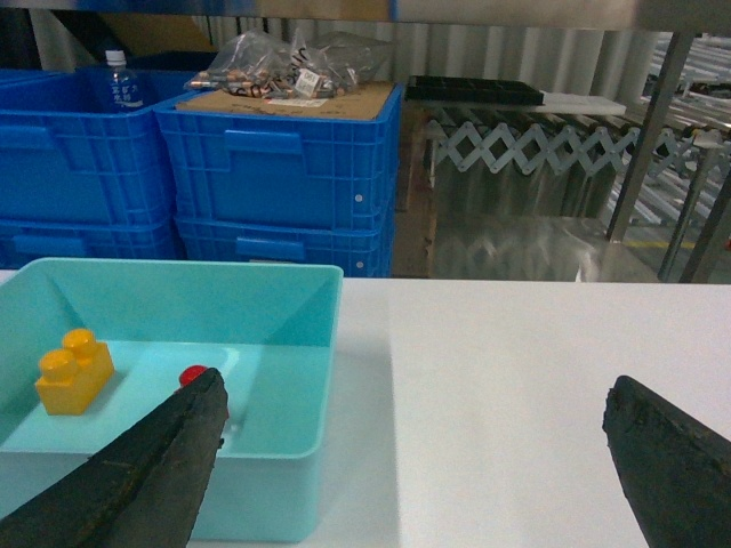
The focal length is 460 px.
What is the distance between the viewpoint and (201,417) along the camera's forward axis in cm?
8.6

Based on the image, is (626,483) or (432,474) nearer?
(626,483)

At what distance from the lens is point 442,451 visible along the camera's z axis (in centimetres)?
39.7

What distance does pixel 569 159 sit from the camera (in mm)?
1537

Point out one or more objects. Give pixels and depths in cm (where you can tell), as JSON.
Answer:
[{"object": "folding lattice barrier", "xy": [521, 150], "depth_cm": 152.4}, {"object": "shelf", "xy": [669, 119]}]

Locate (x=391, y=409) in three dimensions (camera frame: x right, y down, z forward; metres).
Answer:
(0.019, 0.118, 0.436)

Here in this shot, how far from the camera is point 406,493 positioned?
1.181ft

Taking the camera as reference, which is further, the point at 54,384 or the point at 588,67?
the point at 588,67

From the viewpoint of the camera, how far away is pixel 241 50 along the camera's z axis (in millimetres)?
781

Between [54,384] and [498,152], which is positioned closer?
[54,384]

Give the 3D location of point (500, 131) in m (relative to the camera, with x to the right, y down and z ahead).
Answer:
(0.420, -0.499, 1.479)

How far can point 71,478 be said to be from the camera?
0.068 metres

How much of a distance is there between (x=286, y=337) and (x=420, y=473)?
20.5 centimetres

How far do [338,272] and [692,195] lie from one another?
5.207 ft

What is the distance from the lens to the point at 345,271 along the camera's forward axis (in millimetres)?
702

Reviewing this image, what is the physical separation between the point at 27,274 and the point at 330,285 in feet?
0.955

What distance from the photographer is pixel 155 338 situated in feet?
1.647

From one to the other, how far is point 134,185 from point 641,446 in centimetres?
68.6
